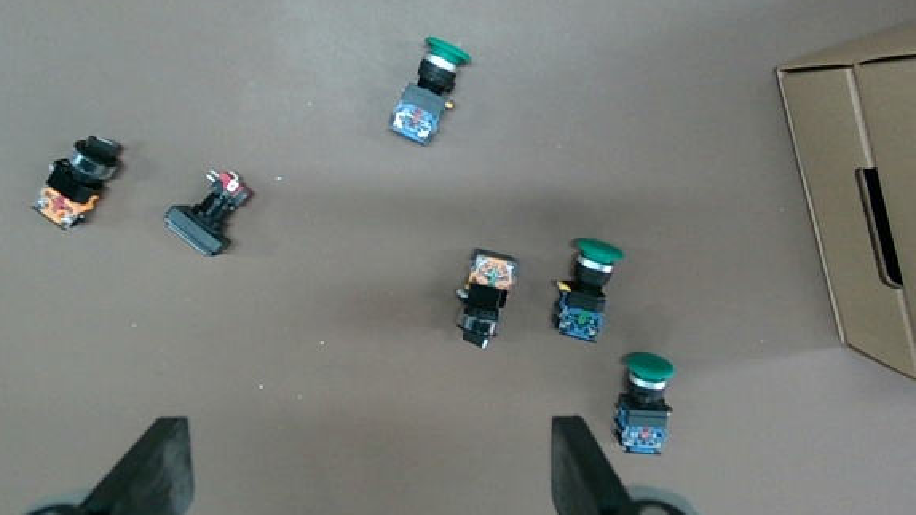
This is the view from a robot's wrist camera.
Q1. Say how far the tool tip is from the cardboard box at pixel (859, 198). No need to be exact.
A1. The distance separating the cardboard box at pixel (859, 198) from the fingertips is 438 millimetres.

